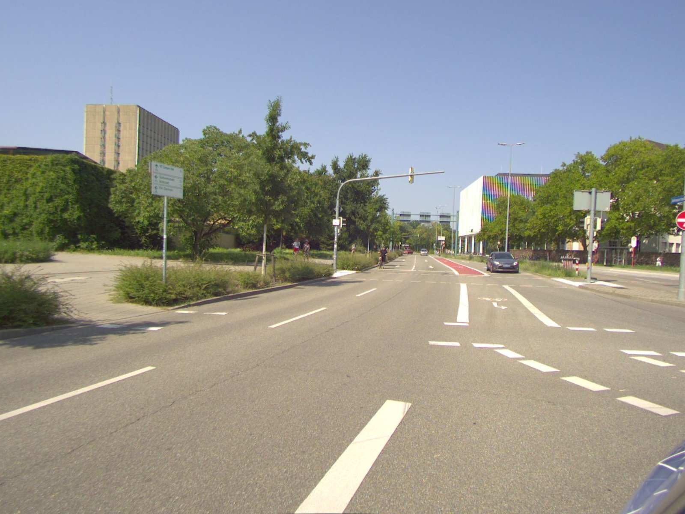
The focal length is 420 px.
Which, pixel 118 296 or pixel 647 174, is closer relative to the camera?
pixel 118 296

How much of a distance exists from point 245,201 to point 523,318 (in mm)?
10183

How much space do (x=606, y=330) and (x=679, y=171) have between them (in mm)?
56817

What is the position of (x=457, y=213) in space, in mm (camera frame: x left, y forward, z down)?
(-18853, 70438, -6967)

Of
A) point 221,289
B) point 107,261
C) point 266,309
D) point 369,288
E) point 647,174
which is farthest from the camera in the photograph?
point 647,174

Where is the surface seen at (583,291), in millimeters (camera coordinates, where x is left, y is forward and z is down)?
(-8990, 16148, 1237)

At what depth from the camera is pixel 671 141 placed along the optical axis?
53230mm

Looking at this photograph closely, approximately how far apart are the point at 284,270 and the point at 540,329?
418 inches

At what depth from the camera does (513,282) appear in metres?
20.2

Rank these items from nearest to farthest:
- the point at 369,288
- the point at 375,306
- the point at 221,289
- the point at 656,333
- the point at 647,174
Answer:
the point at 656,333, the point at 375,306, the point at 221,289, the point at 369,288, the point at 647,174

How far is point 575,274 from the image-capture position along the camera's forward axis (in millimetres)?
24472

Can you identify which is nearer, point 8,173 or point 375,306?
point 375,306

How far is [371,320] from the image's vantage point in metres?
8.77

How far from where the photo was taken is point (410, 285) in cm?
1722

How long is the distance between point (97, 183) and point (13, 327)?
2479cm

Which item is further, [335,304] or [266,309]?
[335,304]

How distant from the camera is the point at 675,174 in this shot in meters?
51.8

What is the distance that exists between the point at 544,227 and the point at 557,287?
6359cm

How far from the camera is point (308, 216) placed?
38682mm

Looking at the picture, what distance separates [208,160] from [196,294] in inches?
581

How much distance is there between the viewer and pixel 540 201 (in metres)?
74.5

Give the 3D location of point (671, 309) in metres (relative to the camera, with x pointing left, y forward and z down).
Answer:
(-8.50, 11.28, 1.31)

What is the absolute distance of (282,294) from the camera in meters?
13.4
